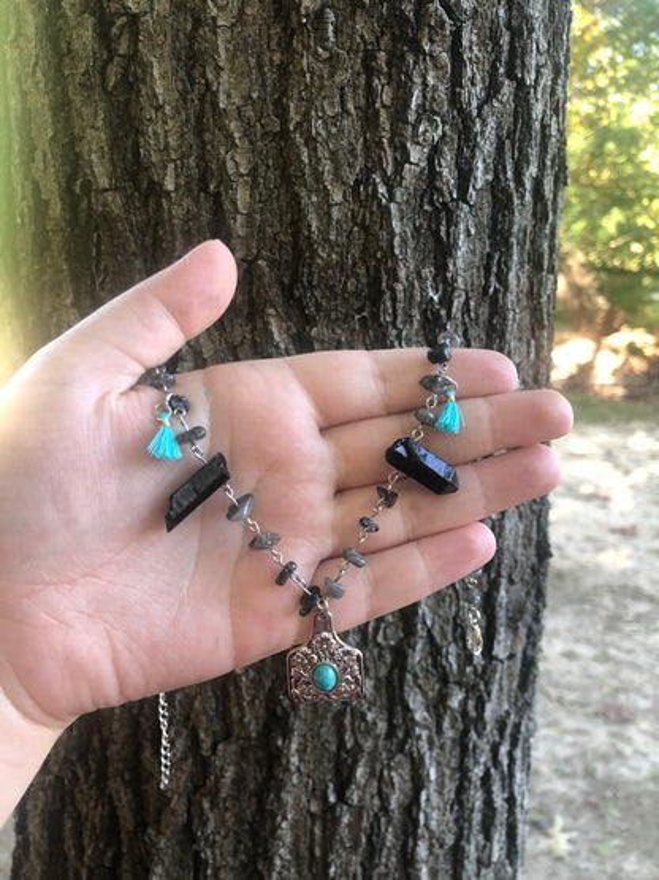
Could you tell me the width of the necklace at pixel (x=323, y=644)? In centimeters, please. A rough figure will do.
11
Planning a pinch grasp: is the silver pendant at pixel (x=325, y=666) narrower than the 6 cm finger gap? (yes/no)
Yes.
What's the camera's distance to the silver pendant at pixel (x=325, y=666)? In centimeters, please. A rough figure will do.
38
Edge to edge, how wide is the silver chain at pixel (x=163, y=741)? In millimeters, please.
3
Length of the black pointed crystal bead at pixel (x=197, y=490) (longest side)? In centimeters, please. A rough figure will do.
3
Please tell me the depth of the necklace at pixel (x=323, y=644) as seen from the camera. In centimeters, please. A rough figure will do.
38
